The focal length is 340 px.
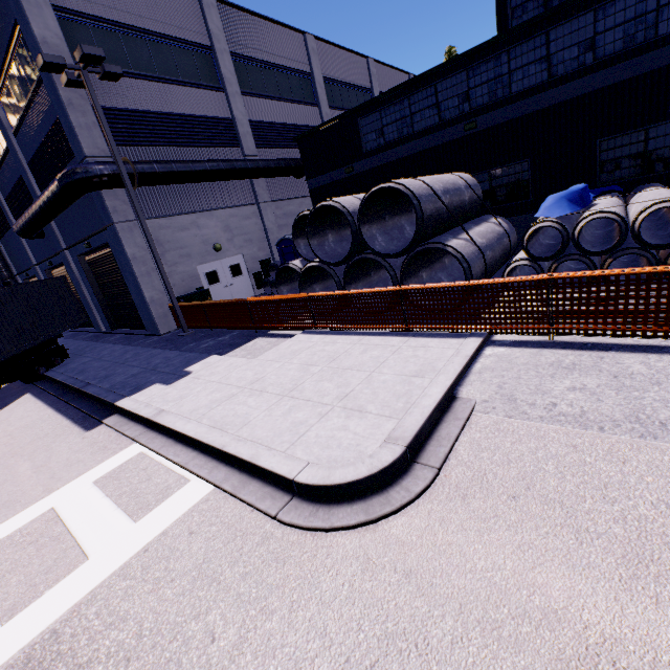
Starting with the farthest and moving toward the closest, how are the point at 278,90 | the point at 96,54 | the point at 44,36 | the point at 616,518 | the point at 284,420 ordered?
the point at 278,90 → the point at 44,36 → the point at 96,54 → the point at 284,420 → the point at 616,518

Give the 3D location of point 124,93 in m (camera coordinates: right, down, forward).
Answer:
(-9.00, -10.30, 14.30)

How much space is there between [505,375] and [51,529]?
23.9 ft

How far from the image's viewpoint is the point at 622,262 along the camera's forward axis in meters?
9.70

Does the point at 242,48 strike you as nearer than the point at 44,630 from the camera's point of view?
No

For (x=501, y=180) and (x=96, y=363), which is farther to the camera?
(x=501, y=180)

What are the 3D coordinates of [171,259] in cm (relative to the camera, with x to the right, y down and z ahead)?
(-781, -362, 1598)

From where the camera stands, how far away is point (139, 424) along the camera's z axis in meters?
7.25

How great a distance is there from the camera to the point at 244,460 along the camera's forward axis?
15.9 feet

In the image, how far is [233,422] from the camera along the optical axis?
5.96m

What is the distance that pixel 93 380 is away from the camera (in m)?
10.6

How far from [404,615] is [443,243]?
7.89m

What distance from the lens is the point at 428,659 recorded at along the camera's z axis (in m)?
2.48

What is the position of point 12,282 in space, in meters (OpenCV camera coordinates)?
(-27.25, -4.46, 28.27)

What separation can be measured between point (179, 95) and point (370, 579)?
20.5 m

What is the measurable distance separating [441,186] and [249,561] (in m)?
10.3

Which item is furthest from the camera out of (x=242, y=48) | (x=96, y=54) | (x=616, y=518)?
(x=242, y=48)

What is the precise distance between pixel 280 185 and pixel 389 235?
511 inches

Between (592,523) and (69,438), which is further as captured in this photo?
(69,438)

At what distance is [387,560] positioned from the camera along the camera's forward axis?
325 centimetres

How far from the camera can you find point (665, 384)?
14.8ft

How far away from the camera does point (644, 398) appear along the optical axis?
4348 mm

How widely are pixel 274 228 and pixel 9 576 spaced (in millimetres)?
18964
